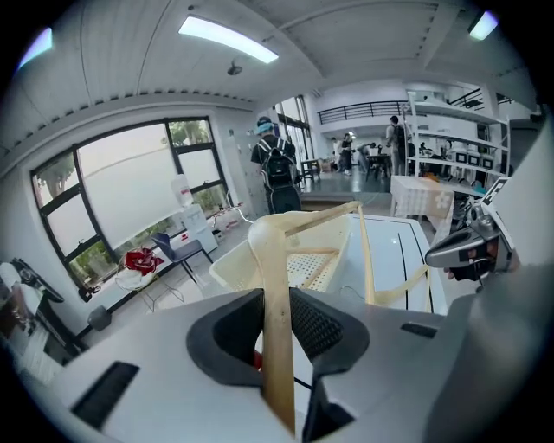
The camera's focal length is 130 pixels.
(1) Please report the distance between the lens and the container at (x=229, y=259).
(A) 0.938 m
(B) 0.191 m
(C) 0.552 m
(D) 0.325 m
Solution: (D)
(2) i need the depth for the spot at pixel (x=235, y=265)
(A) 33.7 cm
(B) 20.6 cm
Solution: (A)
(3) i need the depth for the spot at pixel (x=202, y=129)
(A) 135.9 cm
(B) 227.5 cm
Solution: (B)
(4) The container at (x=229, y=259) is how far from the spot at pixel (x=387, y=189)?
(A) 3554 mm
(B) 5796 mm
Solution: (A)
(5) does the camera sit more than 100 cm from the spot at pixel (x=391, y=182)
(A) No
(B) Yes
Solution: (B)
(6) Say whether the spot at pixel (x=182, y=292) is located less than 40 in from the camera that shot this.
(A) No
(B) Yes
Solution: (A)
